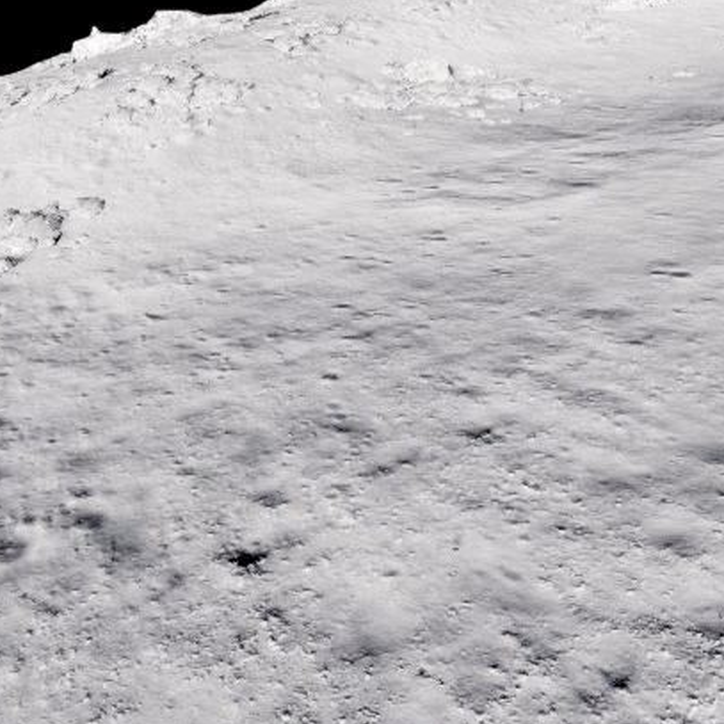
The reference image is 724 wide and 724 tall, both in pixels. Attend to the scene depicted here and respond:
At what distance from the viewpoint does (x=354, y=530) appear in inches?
341

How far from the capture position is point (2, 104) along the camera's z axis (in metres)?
32.5

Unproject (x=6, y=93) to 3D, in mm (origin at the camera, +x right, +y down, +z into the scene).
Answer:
(-22675, -17171, 34259)

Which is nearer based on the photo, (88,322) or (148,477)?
(148,477)

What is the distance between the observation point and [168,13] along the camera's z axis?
144ft

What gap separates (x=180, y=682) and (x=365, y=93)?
89.7 ft

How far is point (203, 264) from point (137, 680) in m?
13.6

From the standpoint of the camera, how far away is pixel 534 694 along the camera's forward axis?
6.54m

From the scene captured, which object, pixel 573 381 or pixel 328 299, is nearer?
pixel 573 381

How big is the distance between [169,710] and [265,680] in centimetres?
110

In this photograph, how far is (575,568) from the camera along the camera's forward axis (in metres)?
7.65

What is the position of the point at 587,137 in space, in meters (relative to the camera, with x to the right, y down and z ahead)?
(9.46, -9.44, 22.87)

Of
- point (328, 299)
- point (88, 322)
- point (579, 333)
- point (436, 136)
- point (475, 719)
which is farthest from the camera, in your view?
point (436, 136)

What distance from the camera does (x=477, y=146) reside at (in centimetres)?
2370

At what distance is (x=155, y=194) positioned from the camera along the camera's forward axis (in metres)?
23.1

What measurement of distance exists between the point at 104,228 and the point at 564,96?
2323cm

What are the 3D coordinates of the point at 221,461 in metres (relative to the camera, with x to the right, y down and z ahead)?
(-2.50, 1.70, 10.40)

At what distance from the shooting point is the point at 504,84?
94.0ft

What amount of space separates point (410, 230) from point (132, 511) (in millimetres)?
11777

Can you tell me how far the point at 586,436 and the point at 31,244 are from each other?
20061mm

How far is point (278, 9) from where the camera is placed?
39749mm

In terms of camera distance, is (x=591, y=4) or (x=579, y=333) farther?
(x=591, y=4)

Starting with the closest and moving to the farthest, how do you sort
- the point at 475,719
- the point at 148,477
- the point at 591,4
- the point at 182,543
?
1. the point at 475,719
2. the point at 182,543
3. the point at 148,477
4. the point at 591,4
